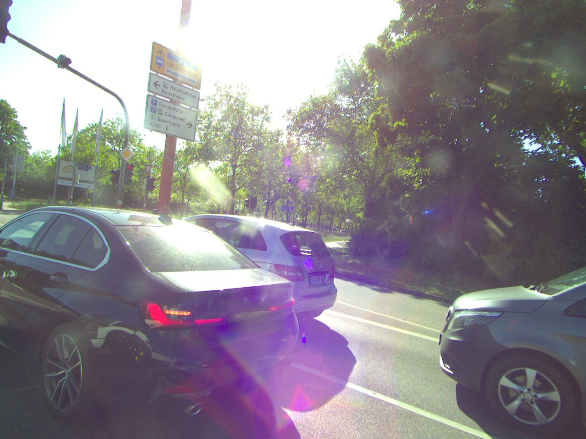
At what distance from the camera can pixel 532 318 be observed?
3313 mm

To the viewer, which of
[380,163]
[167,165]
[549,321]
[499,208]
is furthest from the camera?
[167,165]

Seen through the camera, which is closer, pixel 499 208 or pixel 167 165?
pixel 499 208

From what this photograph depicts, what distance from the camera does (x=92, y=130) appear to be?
129ft

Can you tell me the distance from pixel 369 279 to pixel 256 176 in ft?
71.2

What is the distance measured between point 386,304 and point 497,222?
29.0 feet

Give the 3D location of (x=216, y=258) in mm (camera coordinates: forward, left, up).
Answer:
(3154, 669, -330)

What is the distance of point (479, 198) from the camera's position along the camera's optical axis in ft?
50.8

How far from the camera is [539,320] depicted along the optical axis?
3286 mm

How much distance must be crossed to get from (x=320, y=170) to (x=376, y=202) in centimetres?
617

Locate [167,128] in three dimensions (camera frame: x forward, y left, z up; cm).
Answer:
(1306, 451, 315)

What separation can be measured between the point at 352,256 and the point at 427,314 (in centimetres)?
1068

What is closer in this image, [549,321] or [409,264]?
[549,321]

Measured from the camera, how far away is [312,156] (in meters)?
29.8

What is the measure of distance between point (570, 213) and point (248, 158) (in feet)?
89.5

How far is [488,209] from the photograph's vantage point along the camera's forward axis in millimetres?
17012

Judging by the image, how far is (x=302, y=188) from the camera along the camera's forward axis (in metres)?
31.5

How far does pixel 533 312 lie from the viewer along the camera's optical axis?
10.9ft

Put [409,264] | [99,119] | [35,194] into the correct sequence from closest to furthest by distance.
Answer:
1. [409,264]
2. [99,119]
3. [35,194]

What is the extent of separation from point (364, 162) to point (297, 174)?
634 cm

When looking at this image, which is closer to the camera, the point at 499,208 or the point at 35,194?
the point at 499,208

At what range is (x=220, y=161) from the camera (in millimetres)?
38726

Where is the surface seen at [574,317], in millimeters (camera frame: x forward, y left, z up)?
(3196, -2496, -840)
